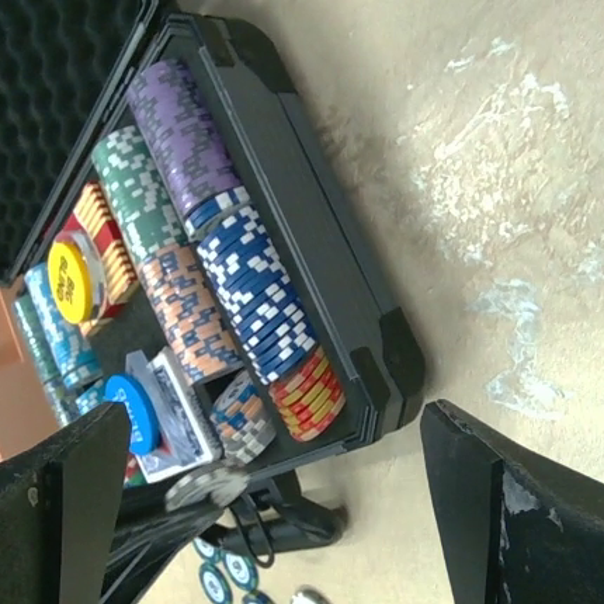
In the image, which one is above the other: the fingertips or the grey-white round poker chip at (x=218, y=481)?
The fingertips

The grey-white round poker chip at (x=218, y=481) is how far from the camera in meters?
Roughly 0.282 meters

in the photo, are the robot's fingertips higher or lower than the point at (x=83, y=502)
Higher

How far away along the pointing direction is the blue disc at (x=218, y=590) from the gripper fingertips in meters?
Roughly 0.071 meters

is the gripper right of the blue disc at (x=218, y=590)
Yes

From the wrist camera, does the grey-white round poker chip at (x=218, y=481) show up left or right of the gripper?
Left

